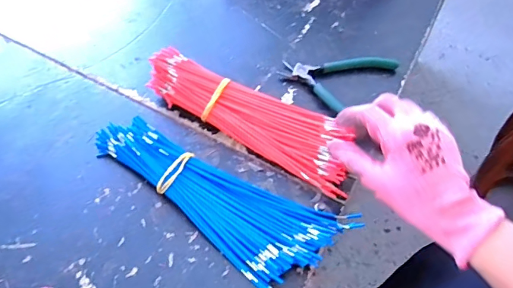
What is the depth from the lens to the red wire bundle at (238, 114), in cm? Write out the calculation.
Edges: (150, 59), (346, 169)
Real span parallel to the image plane ≈ 24.6 cm
Span in the image = √((346 - 150)² + (169 - 59)²) = 225 px
Focal length ≈ 440 px
Distance = focal length × real span / span in the image = 440 × 24.6 / 225 = 48.1 cm
